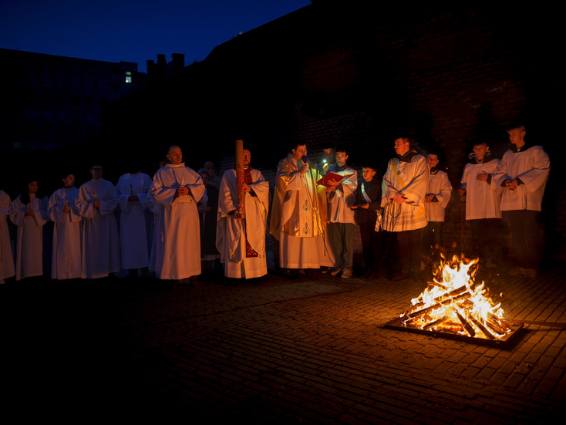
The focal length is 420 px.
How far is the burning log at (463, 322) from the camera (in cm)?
354.3
